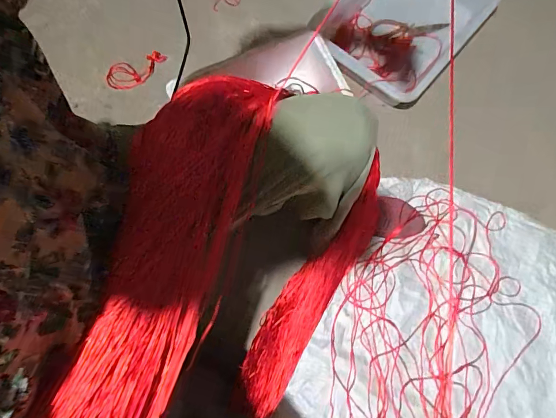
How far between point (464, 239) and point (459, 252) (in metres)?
0.033

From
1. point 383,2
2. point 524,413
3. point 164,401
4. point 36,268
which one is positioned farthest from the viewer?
point 383,2

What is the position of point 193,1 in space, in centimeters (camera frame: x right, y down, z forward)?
(-22.4, -55.1, 97.9)

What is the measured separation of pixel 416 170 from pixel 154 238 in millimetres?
698

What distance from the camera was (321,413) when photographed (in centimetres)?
72.8

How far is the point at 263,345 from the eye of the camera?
0.664m

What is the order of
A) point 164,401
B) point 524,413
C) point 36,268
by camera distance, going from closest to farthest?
point 36,268 → point 164,401 → point 524,413

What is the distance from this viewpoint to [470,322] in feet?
2.527

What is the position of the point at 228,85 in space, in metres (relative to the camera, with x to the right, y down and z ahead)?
(-0.054, -0.135, 0.401)

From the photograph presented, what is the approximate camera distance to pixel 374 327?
756 millimetres

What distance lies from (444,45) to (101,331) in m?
0.991

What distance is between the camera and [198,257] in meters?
0.406

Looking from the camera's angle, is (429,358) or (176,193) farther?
(429,358)

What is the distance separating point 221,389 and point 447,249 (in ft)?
1.875

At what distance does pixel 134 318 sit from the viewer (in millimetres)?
364

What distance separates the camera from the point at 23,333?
0.263 metres

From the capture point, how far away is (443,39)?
3.061ft

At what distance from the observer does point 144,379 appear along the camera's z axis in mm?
361

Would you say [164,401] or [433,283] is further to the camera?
[433,283]

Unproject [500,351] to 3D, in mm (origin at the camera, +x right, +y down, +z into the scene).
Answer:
(456, 293, 756)

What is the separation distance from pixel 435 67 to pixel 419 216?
0.378m

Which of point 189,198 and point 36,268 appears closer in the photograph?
point 36,268

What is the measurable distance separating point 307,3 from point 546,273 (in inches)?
34.92
